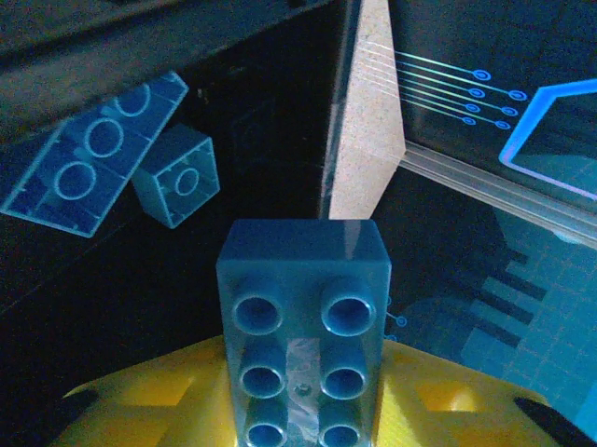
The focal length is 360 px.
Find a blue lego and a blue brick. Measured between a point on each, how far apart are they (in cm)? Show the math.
Blue lego: at (303, 284), depth ≈ 7.2 cm
Blue brick: at (174, 181), depth ≈ 14.7 cm
Offset in the image plane ≈ 5.9 cm
Depth offset = 14.7 - 7.2 = 7.5 cm
Straight-line distance = √(offset in the image plane² + depth offset²) = √(5.9² + 7.5²) = 9.5 cm
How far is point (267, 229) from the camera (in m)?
0.082
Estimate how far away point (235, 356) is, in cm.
7.7
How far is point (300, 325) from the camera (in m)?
0.076
